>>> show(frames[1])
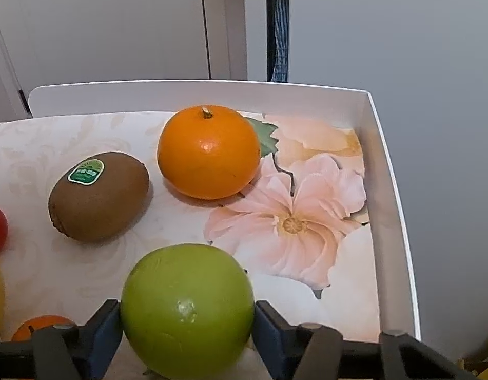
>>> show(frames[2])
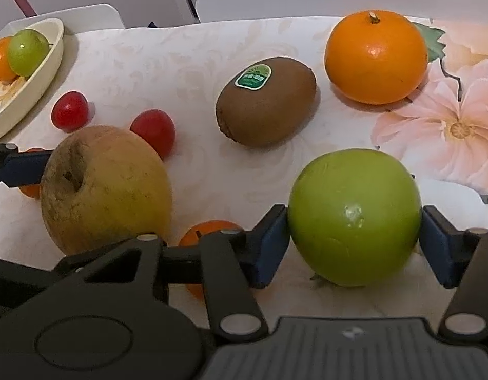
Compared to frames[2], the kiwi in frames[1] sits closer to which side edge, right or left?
Left.

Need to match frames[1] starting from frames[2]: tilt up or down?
Up.

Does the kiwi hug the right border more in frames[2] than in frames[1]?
Yes.

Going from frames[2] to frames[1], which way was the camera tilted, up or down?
Up.

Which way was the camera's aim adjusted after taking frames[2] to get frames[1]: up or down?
Up.

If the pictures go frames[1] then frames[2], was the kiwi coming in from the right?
No.

